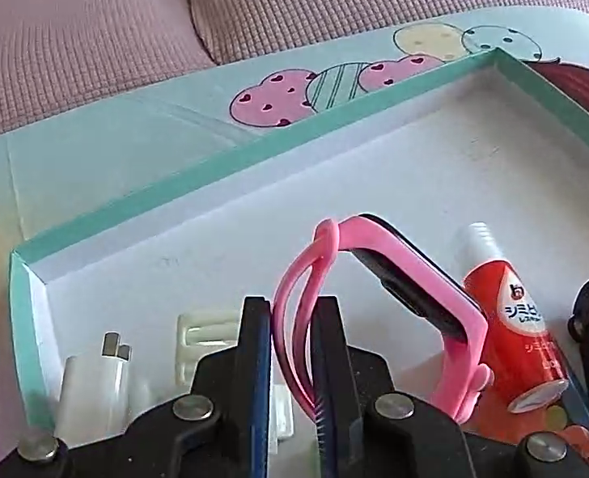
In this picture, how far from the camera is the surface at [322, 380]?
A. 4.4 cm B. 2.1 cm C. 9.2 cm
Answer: C. 9.2 cm
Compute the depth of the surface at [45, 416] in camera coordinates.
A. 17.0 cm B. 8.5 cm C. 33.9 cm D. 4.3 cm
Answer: A. 17.0 cm
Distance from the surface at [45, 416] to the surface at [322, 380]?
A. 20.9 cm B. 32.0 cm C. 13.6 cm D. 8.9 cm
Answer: C. 13.6 cm
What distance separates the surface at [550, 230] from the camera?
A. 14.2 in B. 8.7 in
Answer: B. 8.7 in
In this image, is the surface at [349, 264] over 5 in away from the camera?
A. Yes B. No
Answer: A. Yes
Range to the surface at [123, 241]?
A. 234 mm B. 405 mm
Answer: A. 234 mm
